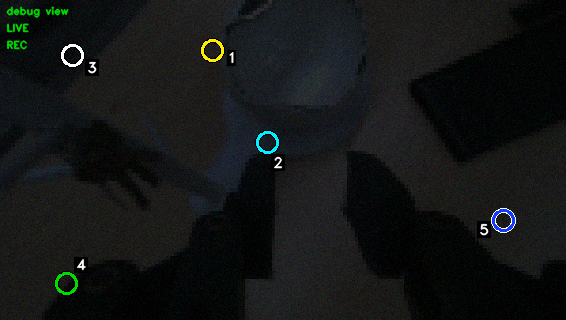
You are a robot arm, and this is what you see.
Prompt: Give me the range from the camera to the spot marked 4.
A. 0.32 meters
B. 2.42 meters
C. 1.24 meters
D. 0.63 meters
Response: A.

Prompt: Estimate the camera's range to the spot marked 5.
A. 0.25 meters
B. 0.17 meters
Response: A.

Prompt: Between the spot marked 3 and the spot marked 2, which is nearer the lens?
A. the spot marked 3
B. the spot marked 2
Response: B.

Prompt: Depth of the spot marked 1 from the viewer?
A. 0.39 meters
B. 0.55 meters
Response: A.

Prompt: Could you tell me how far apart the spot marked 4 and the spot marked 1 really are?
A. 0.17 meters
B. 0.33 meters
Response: B.

